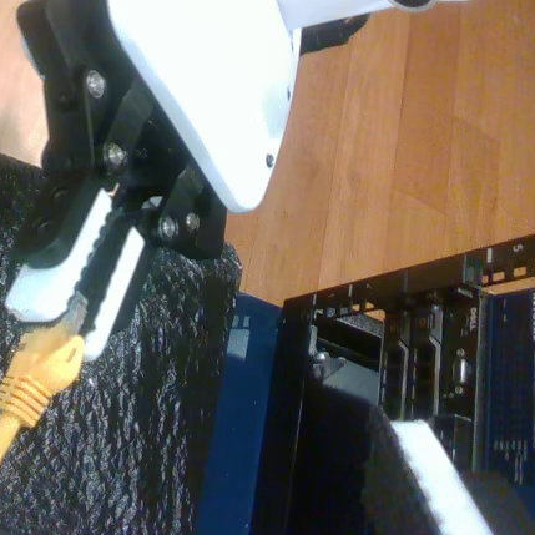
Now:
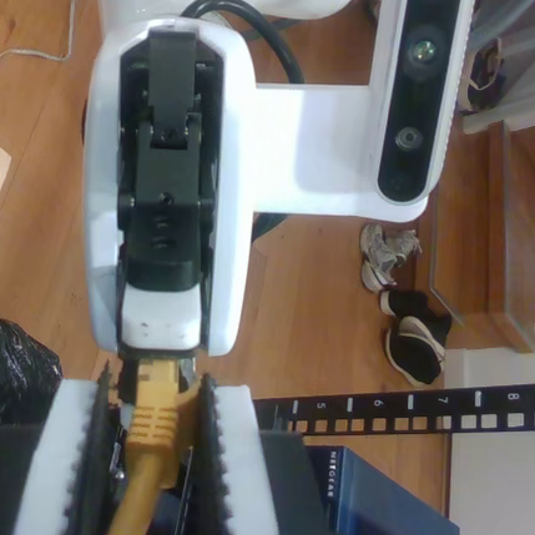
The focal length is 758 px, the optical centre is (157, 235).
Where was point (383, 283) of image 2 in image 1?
out of view
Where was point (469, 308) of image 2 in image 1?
out of view
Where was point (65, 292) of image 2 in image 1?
[276, 212]
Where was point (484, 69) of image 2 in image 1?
out of view
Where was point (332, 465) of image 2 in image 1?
out of view
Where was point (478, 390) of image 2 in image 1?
out of view
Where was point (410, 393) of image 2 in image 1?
out of view
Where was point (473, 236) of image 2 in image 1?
out of view
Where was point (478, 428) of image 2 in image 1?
out of view
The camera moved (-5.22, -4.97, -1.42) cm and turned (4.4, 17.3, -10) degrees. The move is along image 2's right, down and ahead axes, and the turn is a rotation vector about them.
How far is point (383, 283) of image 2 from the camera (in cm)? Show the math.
In image 1: out of view, so can't triangulate
Estimated depth ≈ 301.8 cm
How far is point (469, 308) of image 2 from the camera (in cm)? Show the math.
In image 1: out of view, so can't triangulate
Estimated depth ≈ 307.9 cm
